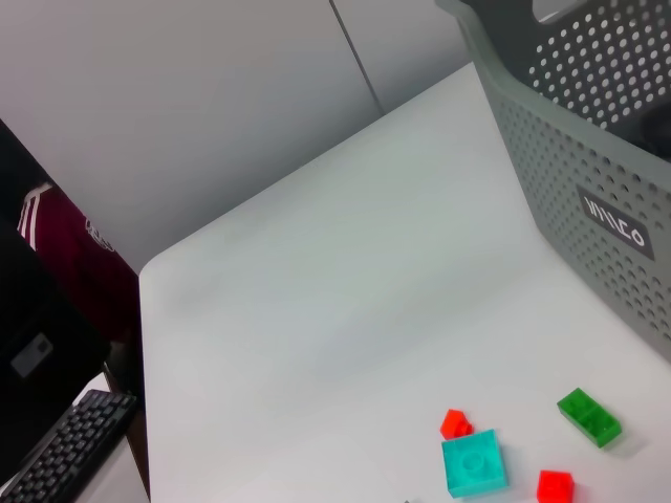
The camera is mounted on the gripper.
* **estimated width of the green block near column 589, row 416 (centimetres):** 2
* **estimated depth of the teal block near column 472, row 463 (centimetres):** 35
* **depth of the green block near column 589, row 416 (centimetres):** 34
